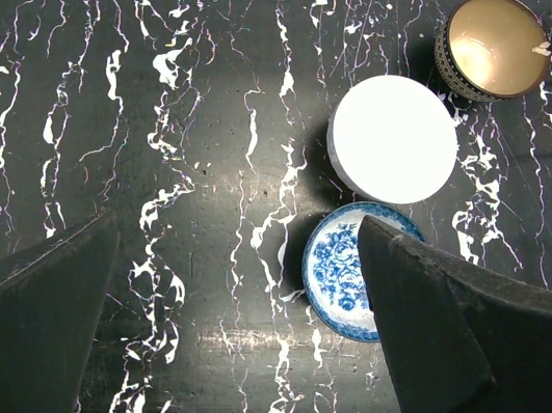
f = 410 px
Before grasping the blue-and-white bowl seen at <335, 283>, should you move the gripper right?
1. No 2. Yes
2. Yes
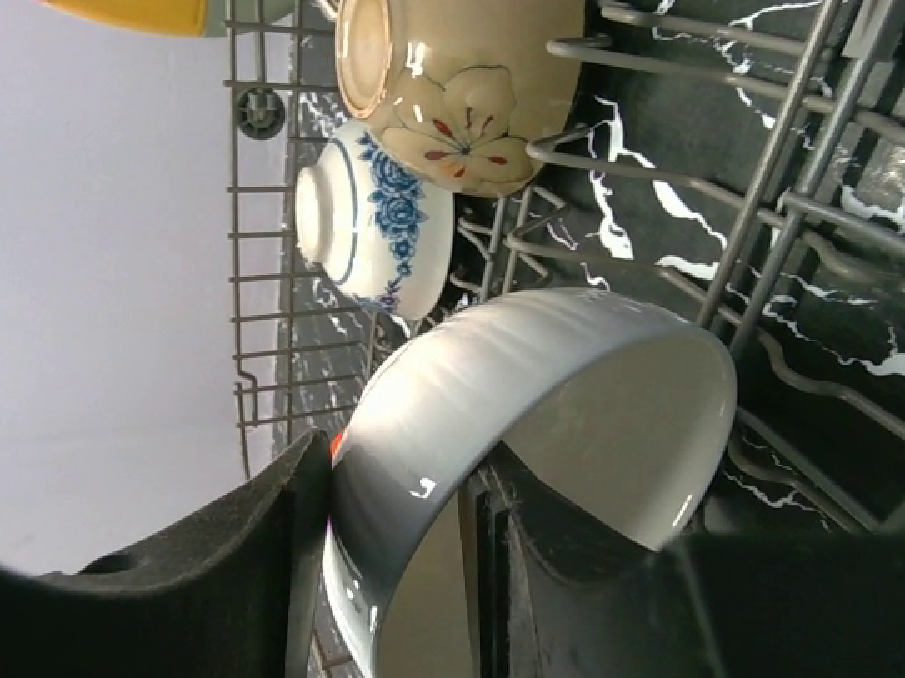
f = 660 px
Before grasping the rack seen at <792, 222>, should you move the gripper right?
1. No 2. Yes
2. Yes
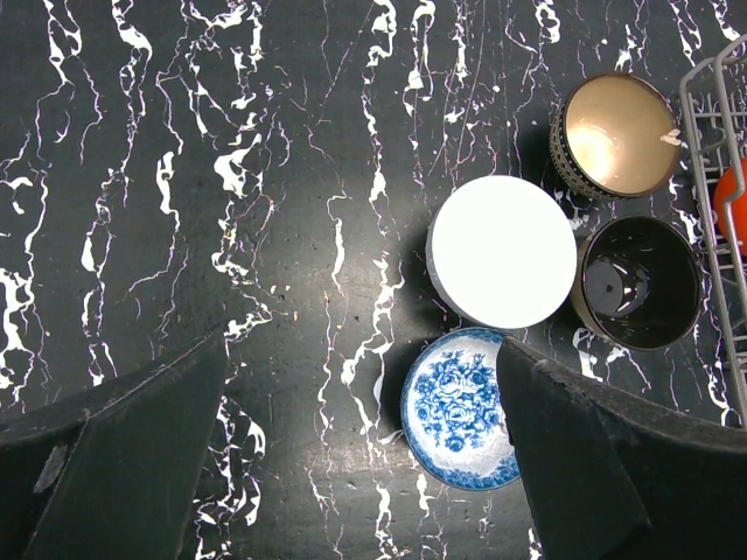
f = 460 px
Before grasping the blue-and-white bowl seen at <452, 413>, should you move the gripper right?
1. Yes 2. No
1. Yes
